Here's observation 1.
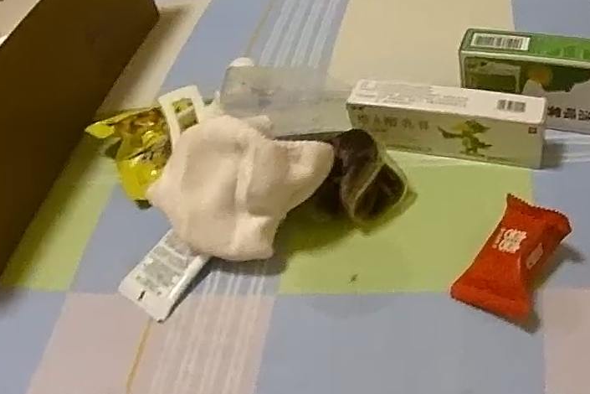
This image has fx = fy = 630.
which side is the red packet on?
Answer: right
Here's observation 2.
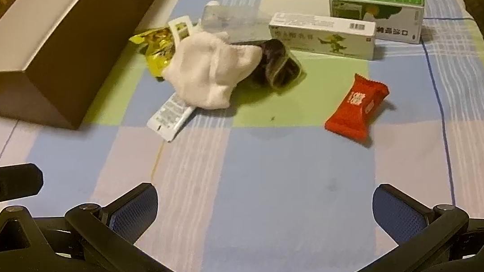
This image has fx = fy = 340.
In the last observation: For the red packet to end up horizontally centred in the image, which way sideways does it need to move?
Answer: left
